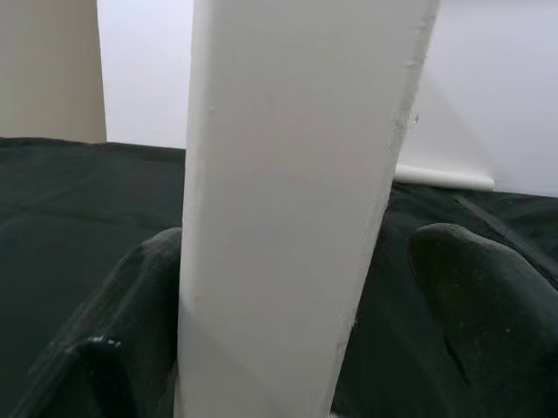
1. please estimate depth for the point at [344, 335]
Give it in centimetres. Answer in JSON.
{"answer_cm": 7}
2. Measure how far the point at [281, 192] and the point at [279, 47] are from each other. Give it in centimetres. Answer in JSON.
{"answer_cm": 2}
3. I want to know how far the point at [281, 192] is from the camera. Give it in centimetres. Answer in JSON.
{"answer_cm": 6}
4. Guess how far the point at [279, 47] is from the lens. Give it in centimetres. Answer in JSON.
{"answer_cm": 6}
